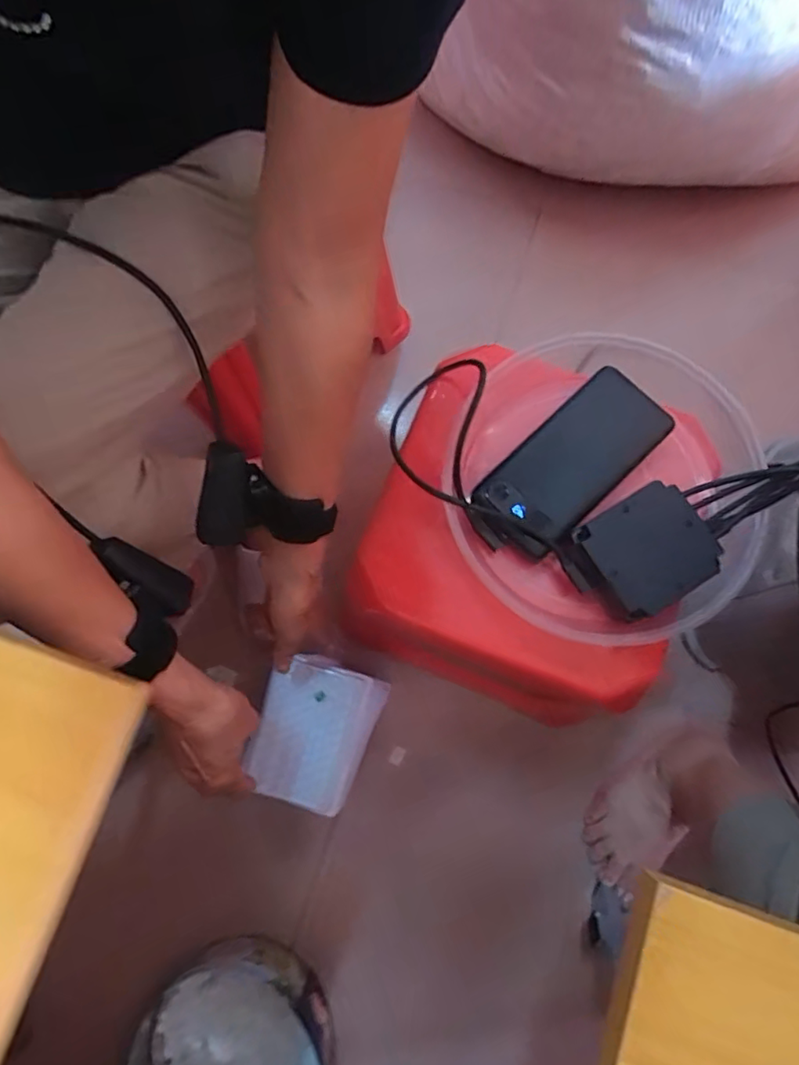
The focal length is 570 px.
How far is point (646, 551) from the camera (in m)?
0.390
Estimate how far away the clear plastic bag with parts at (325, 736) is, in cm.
54.4
